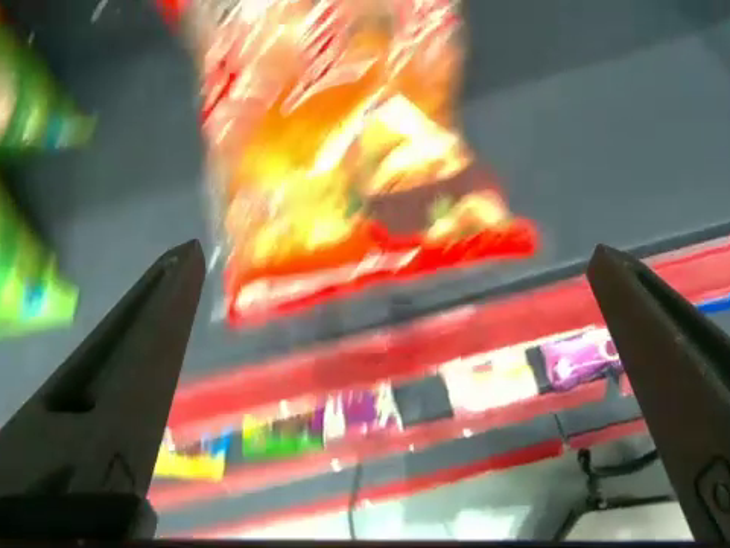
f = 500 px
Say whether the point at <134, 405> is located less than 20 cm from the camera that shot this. yes
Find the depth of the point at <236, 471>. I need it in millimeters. 640 mm
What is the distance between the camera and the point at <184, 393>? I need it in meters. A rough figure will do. 0.28 m
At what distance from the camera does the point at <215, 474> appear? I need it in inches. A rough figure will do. 25 in
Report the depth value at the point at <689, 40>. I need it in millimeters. 322 mm
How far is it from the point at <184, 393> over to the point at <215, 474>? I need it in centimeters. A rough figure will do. 41 cm
